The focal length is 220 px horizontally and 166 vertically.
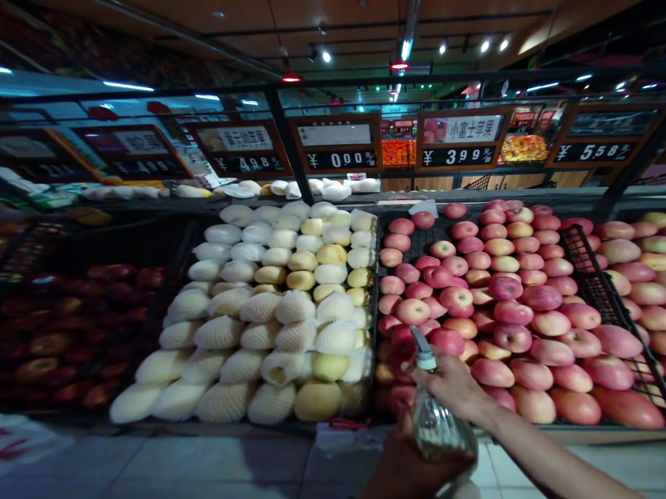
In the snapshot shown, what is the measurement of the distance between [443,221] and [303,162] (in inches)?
22.45

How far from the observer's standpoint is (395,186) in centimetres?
301.6

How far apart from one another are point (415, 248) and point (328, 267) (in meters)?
0.282

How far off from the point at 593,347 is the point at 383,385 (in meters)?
0.458

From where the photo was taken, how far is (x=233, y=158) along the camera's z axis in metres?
0.902

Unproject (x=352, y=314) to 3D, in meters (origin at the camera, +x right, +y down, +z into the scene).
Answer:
(0.053, 0.211, 0.534)

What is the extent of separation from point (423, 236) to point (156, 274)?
2.789 feet

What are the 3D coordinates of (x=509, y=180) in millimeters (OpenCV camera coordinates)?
(2511, -1328, 2672)

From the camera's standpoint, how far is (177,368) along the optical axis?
55.3 centimetres

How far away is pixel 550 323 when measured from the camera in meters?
0.378

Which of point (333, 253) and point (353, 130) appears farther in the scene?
point (353, 130)

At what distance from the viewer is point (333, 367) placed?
1.543 feet

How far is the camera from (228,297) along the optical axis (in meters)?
0.600

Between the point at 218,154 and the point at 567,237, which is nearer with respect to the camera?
the point at 567,237

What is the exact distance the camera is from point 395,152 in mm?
2884

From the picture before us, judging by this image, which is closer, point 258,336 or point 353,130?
point 258,336

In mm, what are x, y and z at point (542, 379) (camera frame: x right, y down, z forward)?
(405, 340, 340)

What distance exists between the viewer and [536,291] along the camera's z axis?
41.3 centimetres

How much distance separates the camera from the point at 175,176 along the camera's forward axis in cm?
104.2

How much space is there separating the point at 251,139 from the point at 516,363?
1117mm

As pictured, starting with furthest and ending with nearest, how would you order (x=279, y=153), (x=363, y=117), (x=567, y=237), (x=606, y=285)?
(x=279, y=153)
(x=363, y=117)
(x=567, y=237)
(x=606, y=285)

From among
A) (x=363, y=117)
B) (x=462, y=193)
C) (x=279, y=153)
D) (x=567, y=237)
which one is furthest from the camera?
(x=462, y=193)

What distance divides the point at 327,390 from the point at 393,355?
0.525ft
